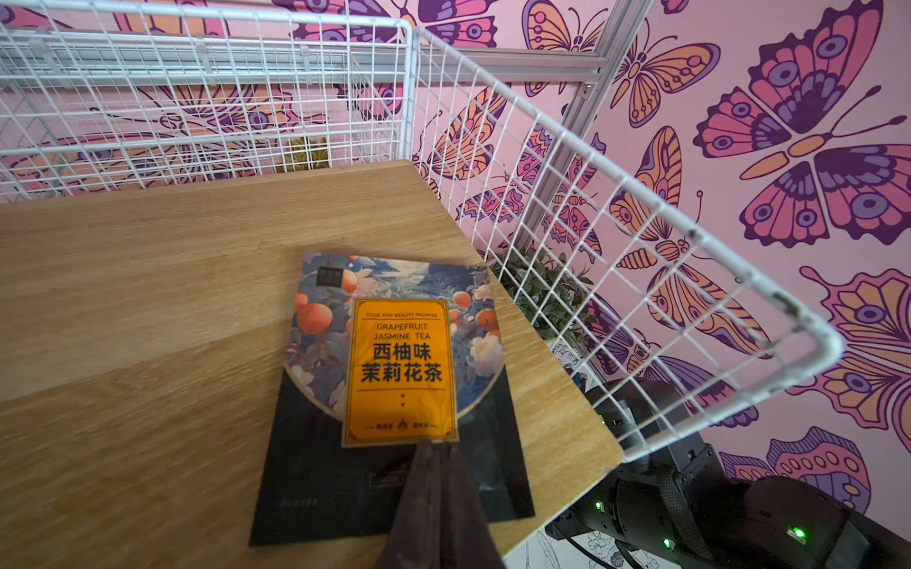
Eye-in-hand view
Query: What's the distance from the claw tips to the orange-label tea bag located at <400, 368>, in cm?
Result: 2.8
